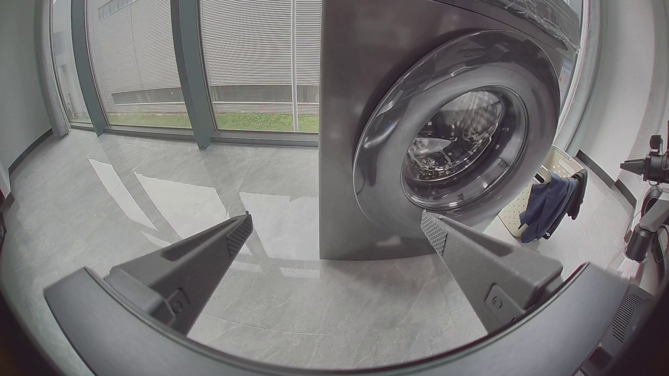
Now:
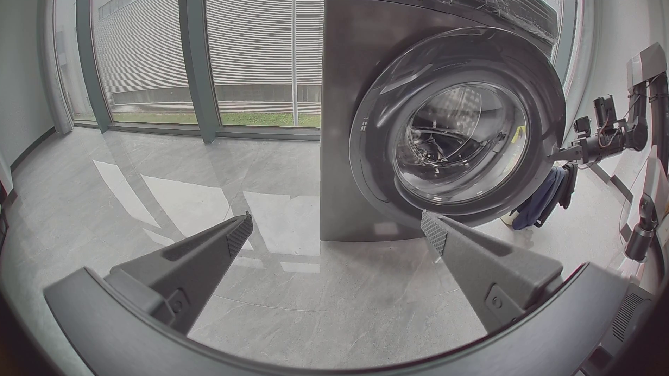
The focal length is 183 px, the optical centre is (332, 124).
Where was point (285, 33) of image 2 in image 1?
[285, 33]
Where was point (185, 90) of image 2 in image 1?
[180, 92]
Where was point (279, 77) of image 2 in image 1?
[278, 78]
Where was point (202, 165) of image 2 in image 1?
[197, 172]
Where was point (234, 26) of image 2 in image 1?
[229, 26]
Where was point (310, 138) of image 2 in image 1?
[309, 144]
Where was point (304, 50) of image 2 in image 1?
[305, 52]
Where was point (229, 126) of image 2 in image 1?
[225, 130]
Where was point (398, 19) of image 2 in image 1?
[413, 15]
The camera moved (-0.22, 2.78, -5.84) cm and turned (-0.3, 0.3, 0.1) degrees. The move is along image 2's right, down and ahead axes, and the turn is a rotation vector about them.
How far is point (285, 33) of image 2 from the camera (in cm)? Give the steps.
Same point in image 1: (285, 33)
Lens distortion: too large to triangulate
Estimated depth ≈ 94.6 cm
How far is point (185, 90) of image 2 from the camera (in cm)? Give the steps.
Same point in image 1: (180, 92)
Lens distortion: too large to triangulate
Estimated depth ≈ 105.2 cm
